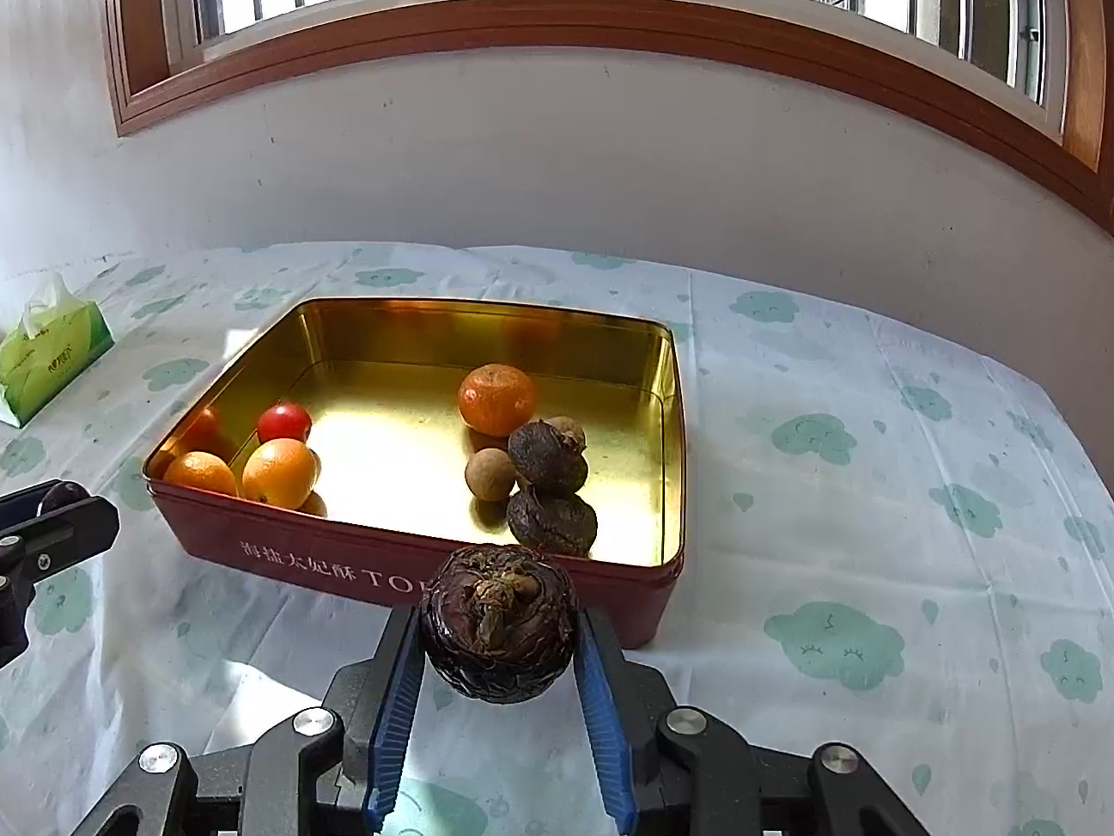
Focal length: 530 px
- the wrinkled dark brown fruit @ (498, 610) or the tomato @ (288, 420) nearer camera: the wrinkled dark brown fruit
